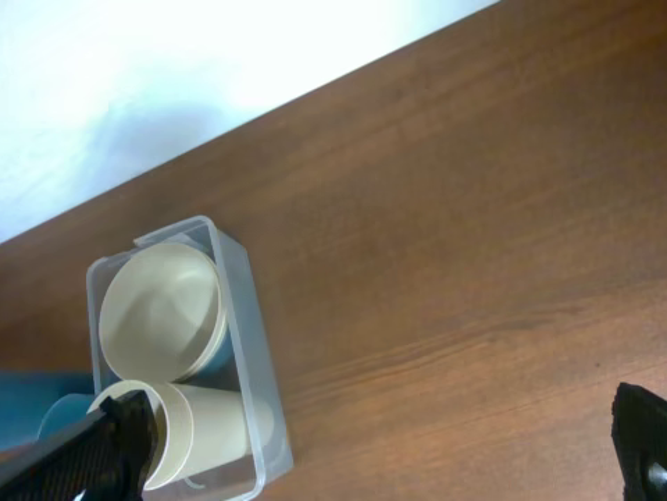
Say how far the tool tip is from the container seen at (241, 375). Use a full sentence.
Answer:
Measured from the fingertips, the container seen at (241, 375) is 410 millimeters away.
